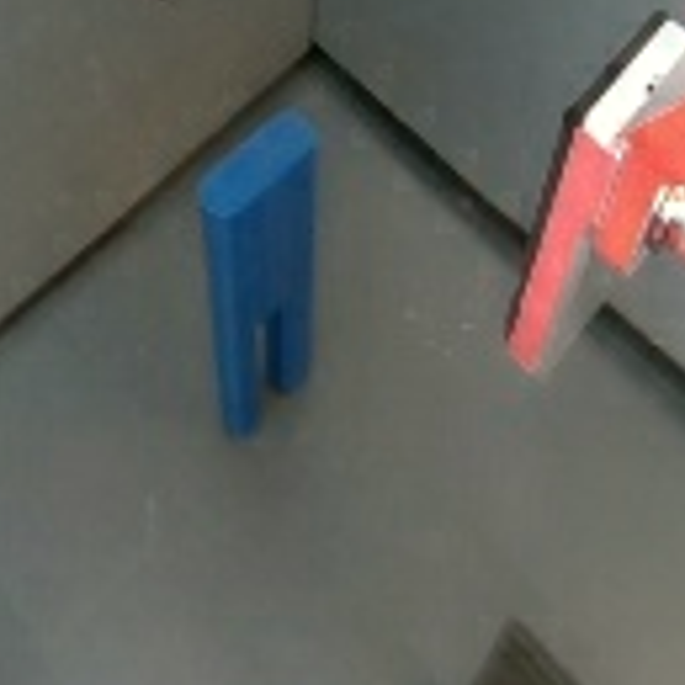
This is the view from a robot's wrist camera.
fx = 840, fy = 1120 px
- the point at (x=262, y=151) depth estimate: 0.253 m
- distance between the point at (x=225, y=639) and the point at (x=602, y=639): 0.130 m
- direct distance the point at (x=390, y=384)–the point at (x=257, y=485): 0.062 m
